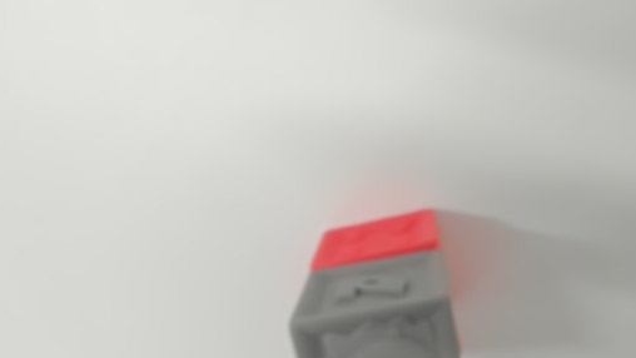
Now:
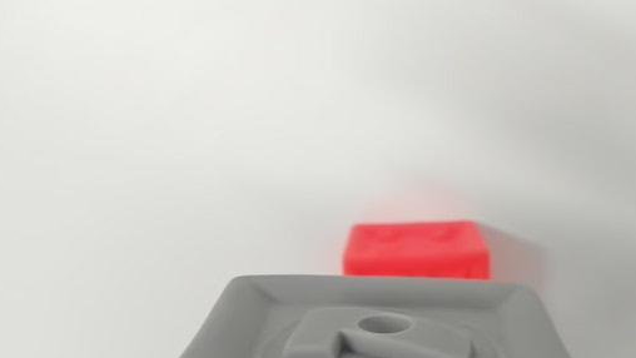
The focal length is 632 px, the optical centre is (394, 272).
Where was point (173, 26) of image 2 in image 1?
[134, 87]
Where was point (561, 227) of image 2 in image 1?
[513, 198]
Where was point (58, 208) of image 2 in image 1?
[70, 262]
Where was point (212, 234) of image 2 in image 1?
[205, 261]
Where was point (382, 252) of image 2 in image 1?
[347, 254]
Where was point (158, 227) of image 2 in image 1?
[158, 263]
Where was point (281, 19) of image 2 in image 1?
[225, 62]
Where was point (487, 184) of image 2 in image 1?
[438, 172]
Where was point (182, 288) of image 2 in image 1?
[190, 312]
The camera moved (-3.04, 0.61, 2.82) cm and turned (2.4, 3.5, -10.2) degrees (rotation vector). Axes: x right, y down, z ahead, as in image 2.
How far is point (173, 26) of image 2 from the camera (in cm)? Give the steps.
Same point in image 1: (134, 87)
Lens distortion: small
With the camera's turn undone = (134, 87) rotated by (-2.4, -3.5, 10.2) degrees = (127, 64)
Disparity in x = 127 - 173 = -46 px
Pixels from centre = 127 - 394 = -267 px
Depth = (focal length * move right - pixels from centre * move ahead) / disparity = (632 * (-3.04) - (-267) * 2.82) / (-46) = (-1921.28 - (-752.94)) / (-46) = -1168.34 / (-46) = 25.4 cm
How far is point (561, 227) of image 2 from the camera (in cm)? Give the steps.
Same point in image 1: (513, 198)
Lens distortion: small
With the camera's turn undone = (513, 198) rotated by (-2.4, -3.5, 10.2) degrees = (482, 244)
Disparity in x = 482 - 561 = -79 px
Pixels from centre = 482 - 394 = 88 px
Depth = (focal length * move right - pixels from centre * move ahead) / disparity = (632 * (-3.04) - 88 * 2.82) / (-79) = (-1921.28 - 248.16) / (-79) = -2169.44 / (-79) = 27.5 cm
